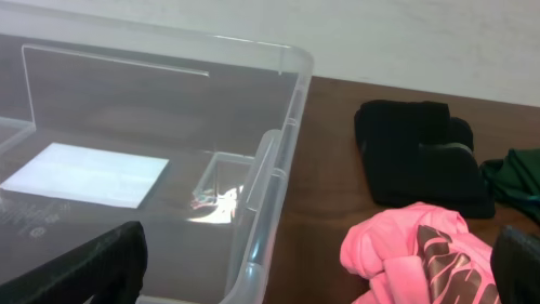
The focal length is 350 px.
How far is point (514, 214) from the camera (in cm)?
37.1
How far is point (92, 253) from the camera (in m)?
0.074
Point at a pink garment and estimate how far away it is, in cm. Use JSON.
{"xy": [382, 251], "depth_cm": 25.6}
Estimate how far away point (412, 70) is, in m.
0.606
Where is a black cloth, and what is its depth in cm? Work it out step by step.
Position in the image: (413, 141)
Opposite edges: (362, 157), (474, 160)
Apparent size = √((474 − 362)² + (160 − 157)²) = 112 px
Actual size ≈ 12.4 cm
Depth = focal length × actual size ÷ apparent size = 350 × 12.4 ÷ 112 = 38.8 cm
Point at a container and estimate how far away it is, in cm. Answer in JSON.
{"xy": [175, 102], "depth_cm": 36.2}
